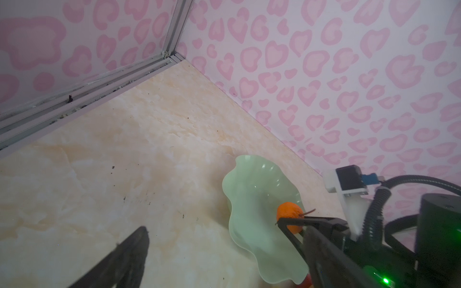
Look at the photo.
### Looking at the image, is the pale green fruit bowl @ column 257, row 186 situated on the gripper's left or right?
The pale green fruit bowl @ column 257, row 186? right.

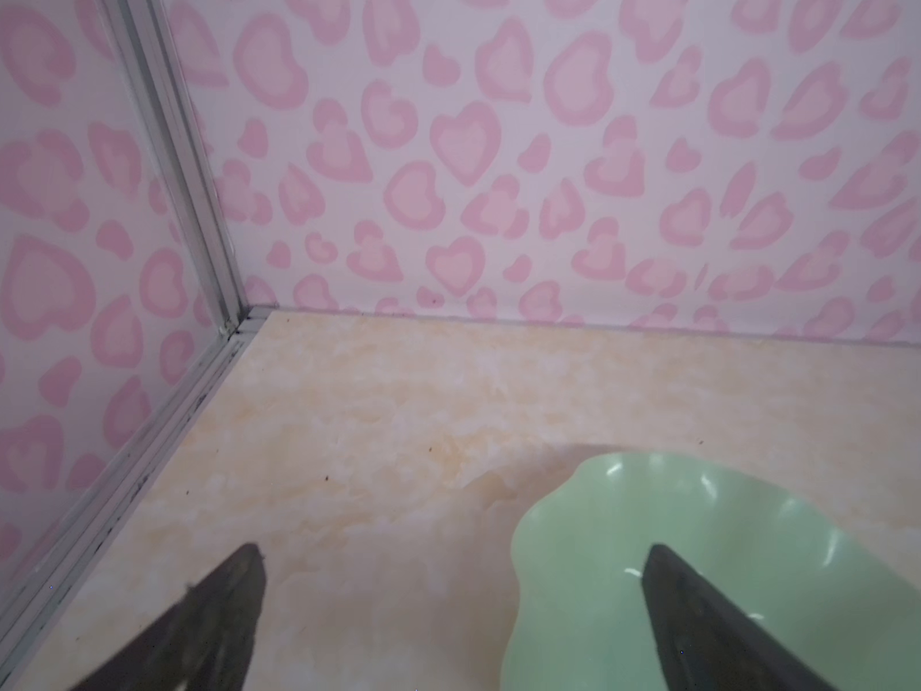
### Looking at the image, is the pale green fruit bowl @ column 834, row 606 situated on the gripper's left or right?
The pale green fruit bowl @ column 834, row 606? right.

